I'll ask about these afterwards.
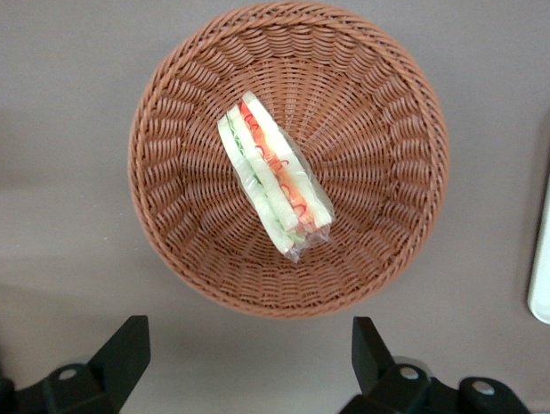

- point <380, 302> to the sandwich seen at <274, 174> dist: 23.7cm
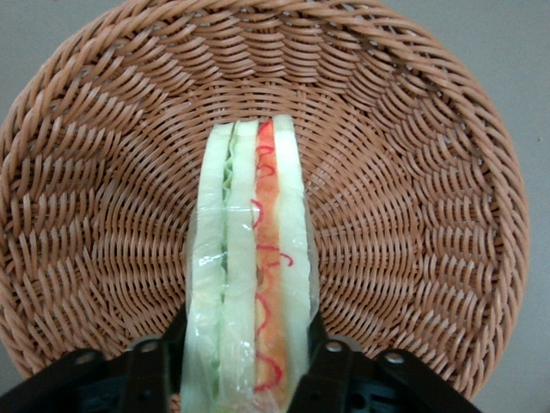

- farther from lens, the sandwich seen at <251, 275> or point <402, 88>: point <402, 88>
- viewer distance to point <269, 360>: 12.5cm
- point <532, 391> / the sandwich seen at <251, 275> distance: 26.7cm
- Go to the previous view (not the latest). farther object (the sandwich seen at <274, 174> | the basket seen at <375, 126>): the basket
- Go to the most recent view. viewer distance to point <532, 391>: 25.9cm
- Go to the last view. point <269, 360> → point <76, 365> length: 6.4cm
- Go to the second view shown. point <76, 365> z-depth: 10.3cm
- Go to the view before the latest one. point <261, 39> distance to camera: 29.8cm
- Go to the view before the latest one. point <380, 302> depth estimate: 41.4cm
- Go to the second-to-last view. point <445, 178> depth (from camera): 31.1cm
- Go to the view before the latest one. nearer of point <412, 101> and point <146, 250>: point <412, 101>
